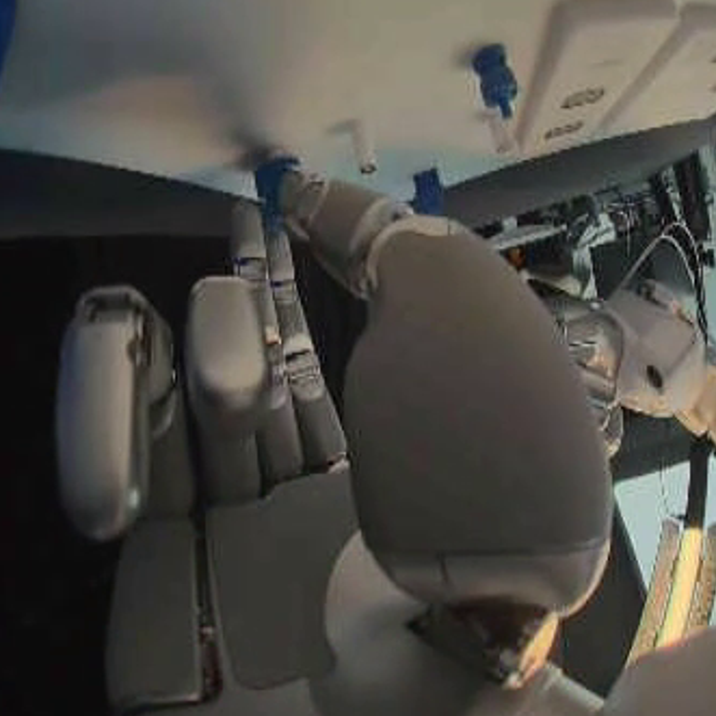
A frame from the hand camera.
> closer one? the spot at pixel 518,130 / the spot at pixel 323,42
The spot at pixel 323,42
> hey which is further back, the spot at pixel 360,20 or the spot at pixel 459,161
The spot at pixel 459,161
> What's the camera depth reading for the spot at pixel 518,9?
About 5.5 centimeters
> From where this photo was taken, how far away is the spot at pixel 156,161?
About 8.7 centimeters
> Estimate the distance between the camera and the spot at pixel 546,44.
About 6.7 centimeters
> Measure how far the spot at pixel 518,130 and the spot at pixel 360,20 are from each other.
About 13.2 centimeters
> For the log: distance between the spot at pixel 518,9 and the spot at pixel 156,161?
About 13.8 centimeters
